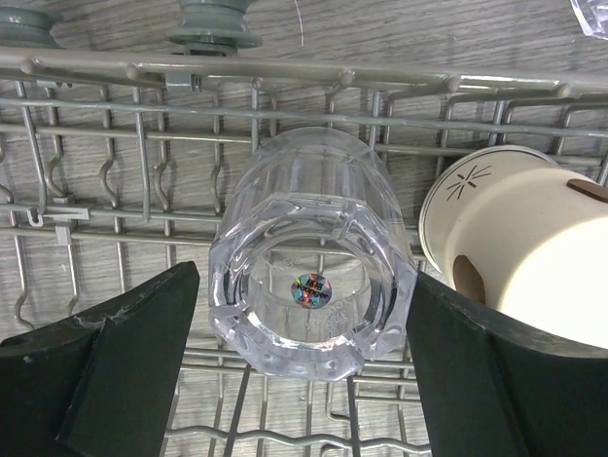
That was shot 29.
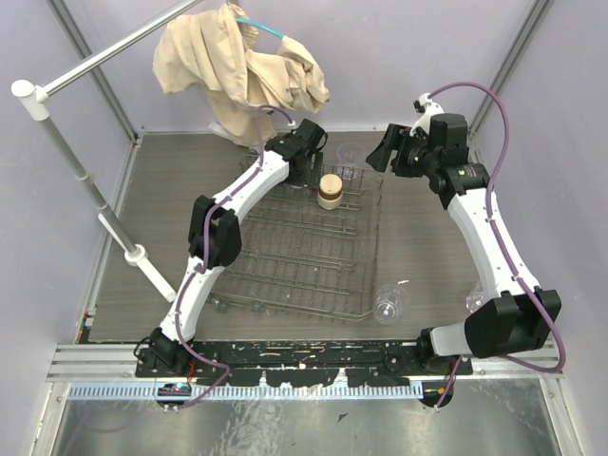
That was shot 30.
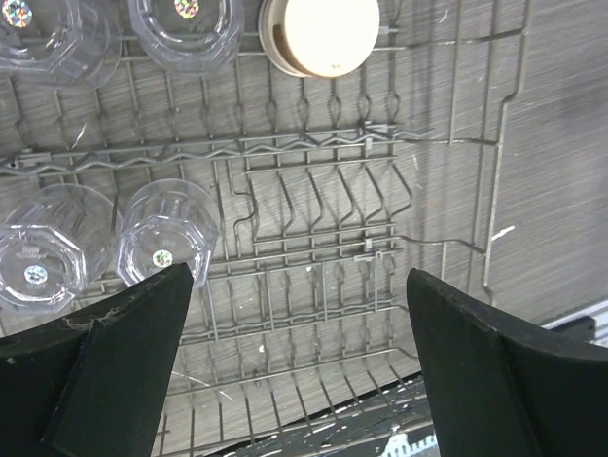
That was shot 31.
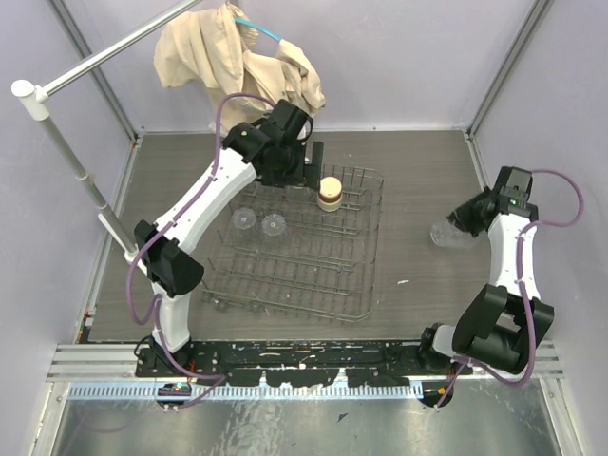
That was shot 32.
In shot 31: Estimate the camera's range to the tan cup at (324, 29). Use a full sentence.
In camera coordinates, the tan cup at (324, 29) has a depth of 9.6 inches.

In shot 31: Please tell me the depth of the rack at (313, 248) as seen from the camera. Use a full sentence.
The image puts the rack at (313, 248) at a depth of 15.4 inches.

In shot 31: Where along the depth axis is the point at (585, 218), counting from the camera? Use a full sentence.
The point at (585, 218) sits 18.6 inches from the camera.

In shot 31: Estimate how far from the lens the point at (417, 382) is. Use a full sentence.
The point at (417, 382) has a depth from the camera of 19.3 inches.

